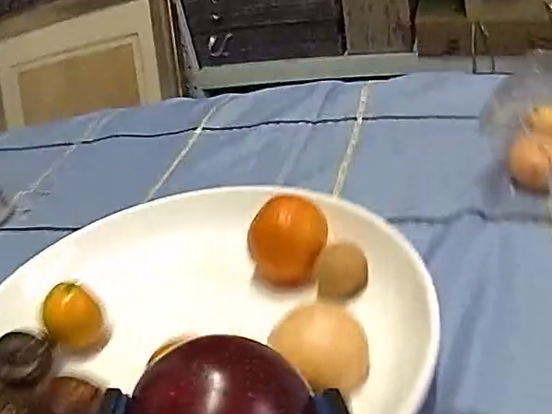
Operator: Which border of the frame, left or right, lies furthest from the white oval plate at (170, 267)?
Options: right | left
Robot: right
Operator: Suppose you stand behind the camera facing the same way. Which shoulder, right or left, is the white oval plate at (170, 267) closer to?
Options: left | right
Robot: left
